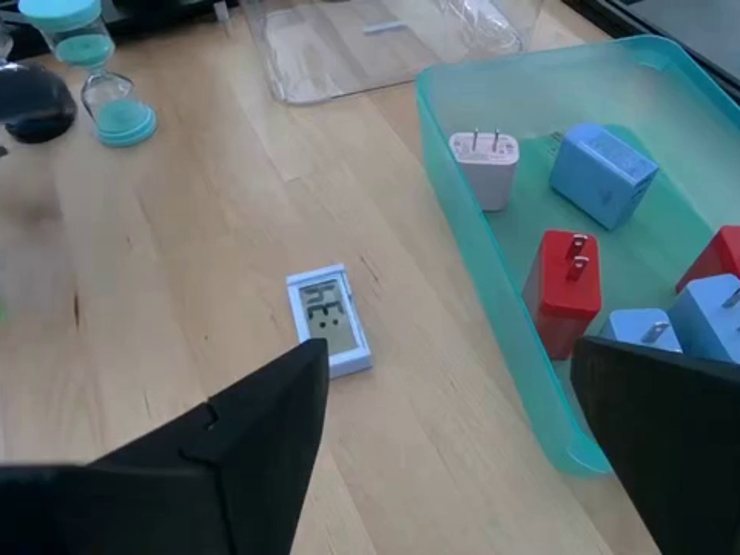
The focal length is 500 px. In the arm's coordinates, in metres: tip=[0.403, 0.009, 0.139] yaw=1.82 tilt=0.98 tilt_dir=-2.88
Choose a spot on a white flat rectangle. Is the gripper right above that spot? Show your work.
White flat rectangle: at (329, 321)
Where the gripper would land: (438, 507)
Gap right in the image ≈ -0.059 m
Gap up in the image ≈ 0.093 m
Image right, in the arm's axes = (cos(yaw), sin(yaw)) = (cos(1.82), sin(1.82)) = (-0.247, 0.969)
Image up, in the arm's axes = (-sin(yaw), cos(yaw)) = (-0.969, -0.247)
Move = gap right × image right + gap up × image up = -0.059 × (-0.247, 0.969) + 0.093 × (-0.969, -0.247) = (-0.076, -0.080) m
Target = tip + move = (0.403, 0.009) + (-0.076, -0.080) = (0.327, -0.071) m
Distance to move = √((-0.076)² + (-0.080)²) = 0.110 m
Lined up (within 0.02 m)? 0.110 ≥ 0.02, so no
